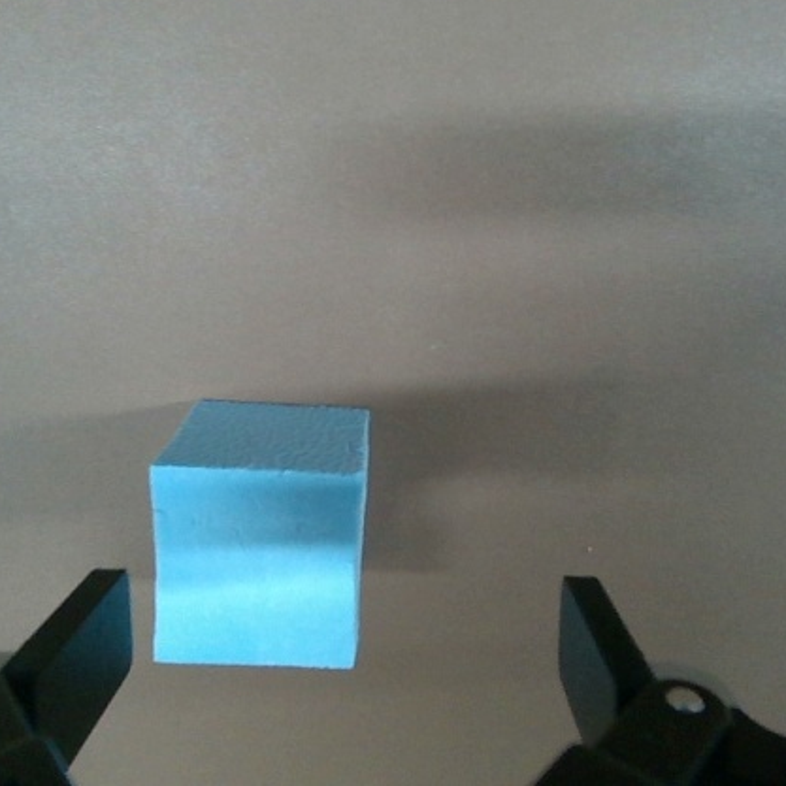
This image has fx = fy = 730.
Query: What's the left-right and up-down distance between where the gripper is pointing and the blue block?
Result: left: 2.7cm, then up: 0.5cm
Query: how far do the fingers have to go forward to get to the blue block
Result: about 3.4cm
